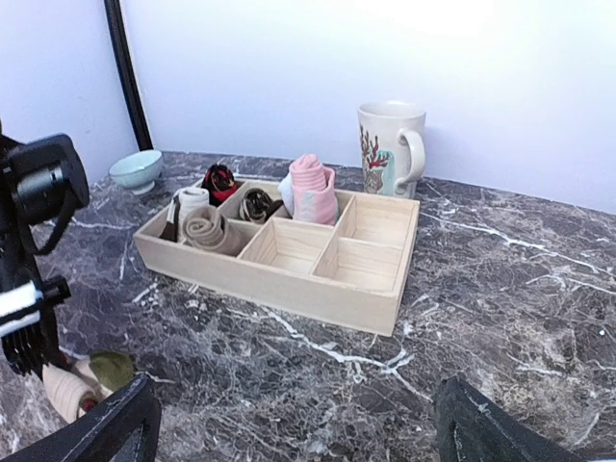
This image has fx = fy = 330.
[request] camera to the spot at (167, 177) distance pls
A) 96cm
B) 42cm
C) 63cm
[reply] C
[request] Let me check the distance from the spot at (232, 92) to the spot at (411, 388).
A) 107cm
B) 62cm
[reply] B
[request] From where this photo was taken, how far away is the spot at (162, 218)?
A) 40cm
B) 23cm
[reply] A
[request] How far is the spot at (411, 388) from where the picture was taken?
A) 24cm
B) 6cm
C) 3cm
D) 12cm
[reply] A
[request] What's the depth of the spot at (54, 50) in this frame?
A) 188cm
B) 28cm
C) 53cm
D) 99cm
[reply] C
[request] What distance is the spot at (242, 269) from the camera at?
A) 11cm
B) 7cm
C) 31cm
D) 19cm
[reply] C
